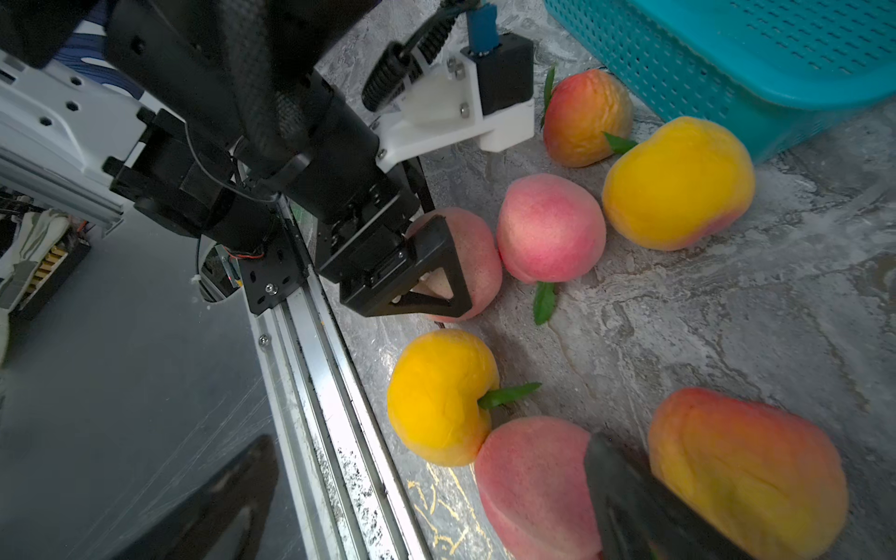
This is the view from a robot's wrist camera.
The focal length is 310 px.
Q1. After a top-bottom mirror of this image, would the wrinkled orange peach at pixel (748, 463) sit in the left or right half?
A1. Right

Q2. If the hand sits mid-frame, which side of it, left or right, has less room to spare because of the wrinkled orange peach?
A2. Right

Q3. Moving the teal basket at pixel (773, 68) the least distance sideways to touch a side border, which border, left or right, would it touch?
A3. Right

Q4. Would turning the camera right swing it toward or away from the teal basket at pixel (773, 68)?
A4. Toward

